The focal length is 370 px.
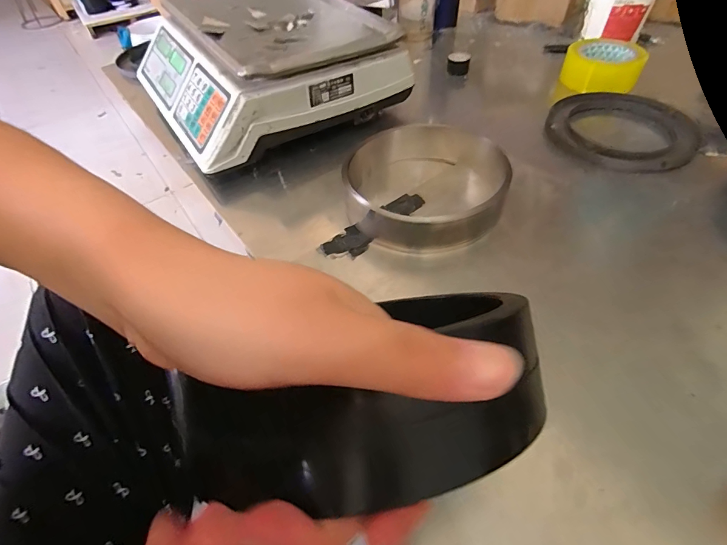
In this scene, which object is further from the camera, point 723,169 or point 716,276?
point 723,169

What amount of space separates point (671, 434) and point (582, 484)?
0.077 m

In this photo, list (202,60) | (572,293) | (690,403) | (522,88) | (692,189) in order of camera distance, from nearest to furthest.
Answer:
(690,403)
(572,293)
(692,189)
(202,60)
(522,88)

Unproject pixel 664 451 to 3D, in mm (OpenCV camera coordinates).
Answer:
(205, 122, 250)

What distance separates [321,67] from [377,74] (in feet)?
0.279

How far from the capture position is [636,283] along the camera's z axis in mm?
338

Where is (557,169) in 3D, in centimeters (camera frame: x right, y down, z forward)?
(24.0, -12.7, 45.2)

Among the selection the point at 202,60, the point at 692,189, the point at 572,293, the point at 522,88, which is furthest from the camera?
the point at 522,88

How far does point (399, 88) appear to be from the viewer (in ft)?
1.724

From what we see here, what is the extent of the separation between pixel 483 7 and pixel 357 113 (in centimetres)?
55.9

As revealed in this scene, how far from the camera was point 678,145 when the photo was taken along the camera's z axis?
1.526ft

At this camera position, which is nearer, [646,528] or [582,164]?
[646,528]

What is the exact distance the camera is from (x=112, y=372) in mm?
368

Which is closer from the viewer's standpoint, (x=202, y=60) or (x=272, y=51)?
(x=272, y=51)

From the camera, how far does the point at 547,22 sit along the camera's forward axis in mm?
760

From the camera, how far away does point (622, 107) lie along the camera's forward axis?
53.3cm

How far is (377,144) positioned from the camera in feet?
1.533

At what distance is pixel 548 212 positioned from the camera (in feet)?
1.319

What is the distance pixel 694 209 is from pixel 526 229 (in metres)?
0.191

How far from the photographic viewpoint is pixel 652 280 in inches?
13.35

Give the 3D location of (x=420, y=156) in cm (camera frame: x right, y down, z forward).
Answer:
(7.4, -15.0, 47.4)

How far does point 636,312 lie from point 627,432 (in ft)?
0.357

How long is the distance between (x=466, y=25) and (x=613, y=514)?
905 millimetres
